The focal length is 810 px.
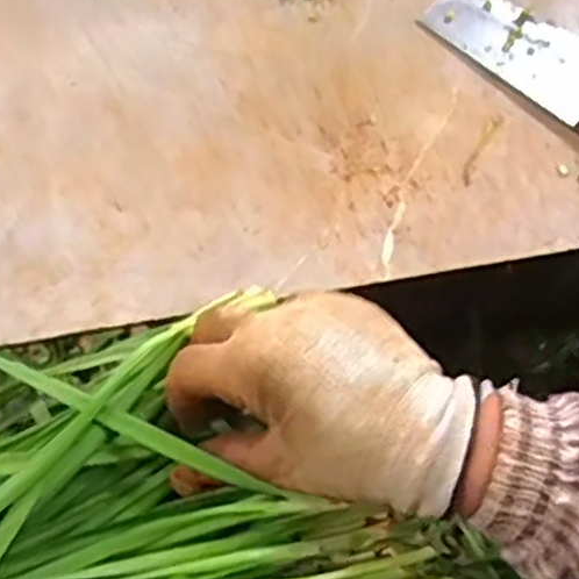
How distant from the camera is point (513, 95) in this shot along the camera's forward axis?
0.681 meters

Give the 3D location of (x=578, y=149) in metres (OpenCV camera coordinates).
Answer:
(0.234, -0.113, 0.660)

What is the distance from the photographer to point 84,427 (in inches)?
13.19

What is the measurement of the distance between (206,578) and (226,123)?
0.433m

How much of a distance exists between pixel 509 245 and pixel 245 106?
243 mm

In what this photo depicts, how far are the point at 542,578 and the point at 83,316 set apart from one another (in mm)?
412

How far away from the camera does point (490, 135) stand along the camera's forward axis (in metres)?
0.662

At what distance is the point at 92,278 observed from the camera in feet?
2.048

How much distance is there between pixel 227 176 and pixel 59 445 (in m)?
0.363

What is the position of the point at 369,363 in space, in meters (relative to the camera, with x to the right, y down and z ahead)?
(0.031, 0.029, 0.316)

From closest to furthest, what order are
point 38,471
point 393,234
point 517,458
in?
point 517,458, point 38,471, point 393,234

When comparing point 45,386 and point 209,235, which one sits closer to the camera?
point 45,386

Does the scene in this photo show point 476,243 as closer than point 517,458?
No

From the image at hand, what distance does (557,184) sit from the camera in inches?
25.59

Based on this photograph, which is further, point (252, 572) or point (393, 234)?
point (393, 234)

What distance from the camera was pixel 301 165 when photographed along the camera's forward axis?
65.5cm

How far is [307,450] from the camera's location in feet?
1.019

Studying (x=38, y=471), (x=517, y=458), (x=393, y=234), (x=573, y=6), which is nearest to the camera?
(x=517, y=458)

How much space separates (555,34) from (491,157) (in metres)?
0.129

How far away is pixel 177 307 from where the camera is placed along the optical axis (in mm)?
617

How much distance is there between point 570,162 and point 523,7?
0.504 ft

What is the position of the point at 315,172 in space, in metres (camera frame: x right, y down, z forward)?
(0.021, -0.094, 0.656)

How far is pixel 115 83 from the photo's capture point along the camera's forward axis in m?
0.686
